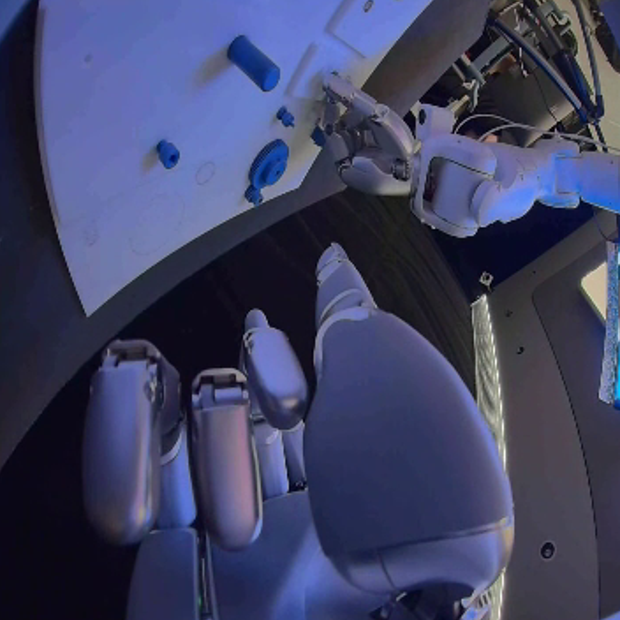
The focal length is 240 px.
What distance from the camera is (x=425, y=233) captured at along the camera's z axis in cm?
228.0

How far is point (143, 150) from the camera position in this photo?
0.413ft

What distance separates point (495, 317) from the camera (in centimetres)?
190.8

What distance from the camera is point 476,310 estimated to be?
7.349 feet

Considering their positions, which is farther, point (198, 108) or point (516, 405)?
point (516, 405)

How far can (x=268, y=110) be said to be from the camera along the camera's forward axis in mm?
218

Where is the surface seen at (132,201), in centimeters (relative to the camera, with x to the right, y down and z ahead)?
(-14.2, -7.4, 15.8)

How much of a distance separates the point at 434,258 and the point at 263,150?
2.31 meters

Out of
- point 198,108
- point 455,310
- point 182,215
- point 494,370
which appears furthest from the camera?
point 455,310

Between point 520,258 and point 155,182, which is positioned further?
point 520,258

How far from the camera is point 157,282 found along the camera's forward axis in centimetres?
28.4

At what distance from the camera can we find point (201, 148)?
18.3cm

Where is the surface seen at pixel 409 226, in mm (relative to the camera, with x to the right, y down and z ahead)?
(918, -649, 2075)

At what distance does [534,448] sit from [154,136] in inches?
68.38

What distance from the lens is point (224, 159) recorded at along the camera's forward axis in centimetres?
22.5

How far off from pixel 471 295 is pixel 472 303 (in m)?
0.09

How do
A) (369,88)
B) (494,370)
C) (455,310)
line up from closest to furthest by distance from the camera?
(369,88) < (494,370) < (455,310)

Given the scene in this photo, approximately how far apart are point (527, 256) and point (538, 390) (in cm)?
156.5

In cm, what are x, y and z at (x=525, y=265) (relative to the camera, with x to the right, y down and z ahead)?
(237.7, -49.4, 197.0)

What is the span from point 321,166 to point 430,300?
1585mm

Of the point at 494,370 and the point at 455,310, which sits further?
the point at 455,310

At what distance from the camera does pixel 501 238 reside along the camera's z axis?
6.778 feet

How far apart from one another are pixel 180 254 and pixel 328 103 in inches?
9.78
